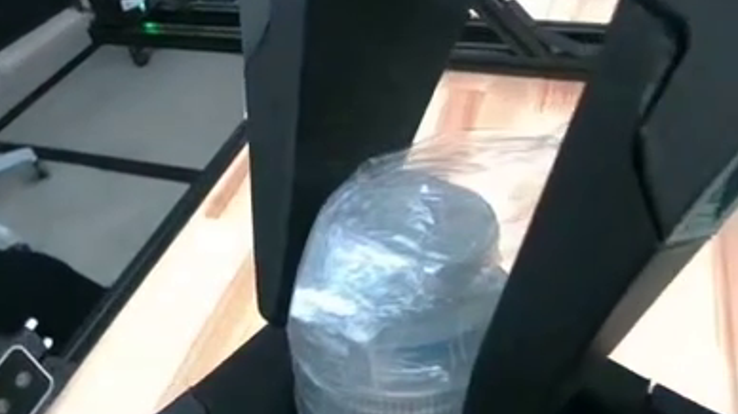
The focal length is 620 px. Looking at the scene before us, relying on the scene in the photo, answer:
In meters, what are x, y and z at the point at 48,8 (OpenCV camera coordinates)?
(-1.562, -0.966, 3.009)

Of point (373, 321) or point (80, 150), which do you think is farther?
point (80, 150)

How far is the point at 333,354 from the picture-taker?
0.08 metres

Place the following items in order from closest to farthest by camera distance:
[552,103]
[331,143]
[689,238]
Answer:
[689,238], [331,143], [552,103]

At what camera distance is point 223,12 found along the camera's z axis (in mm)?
713

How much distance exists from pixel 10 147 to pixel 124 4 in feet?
6.22

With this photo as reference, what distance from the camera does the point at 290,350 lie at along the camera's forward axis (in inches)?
3.39

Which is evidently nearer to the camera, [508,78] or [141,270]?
[141,270]

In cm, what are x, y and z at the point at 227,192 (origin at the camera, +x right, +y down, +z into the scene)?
(-11.5, -1.1, 49.8)

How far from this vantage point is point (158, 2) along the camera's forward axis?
723 mm

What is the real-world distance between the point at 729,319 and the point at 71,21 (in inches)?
131.84

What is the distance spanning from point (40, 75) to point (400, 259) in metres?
3.03

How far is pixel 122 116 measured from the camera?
2.35 metres

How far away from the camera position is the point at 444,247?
7.9 centimetres

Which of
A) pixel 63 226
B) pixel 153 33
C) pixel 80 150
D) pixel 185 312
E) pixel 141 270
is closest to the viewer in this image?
pixel 185 312

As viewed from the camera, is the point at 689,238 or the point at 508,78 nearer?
the point at 689,238

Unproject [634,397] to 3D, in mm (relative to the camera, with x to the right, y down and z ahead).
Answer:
(32, 23, 73)

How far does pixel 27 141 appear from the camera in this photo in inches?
90.48

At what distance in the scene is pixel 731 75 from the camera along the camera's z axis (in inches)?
1.86

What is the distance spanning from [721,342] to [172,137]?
2.08m

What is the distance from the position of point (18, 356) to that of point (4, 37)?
300.3cm

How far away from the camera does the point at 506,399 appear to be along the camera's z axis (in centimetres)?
6.7
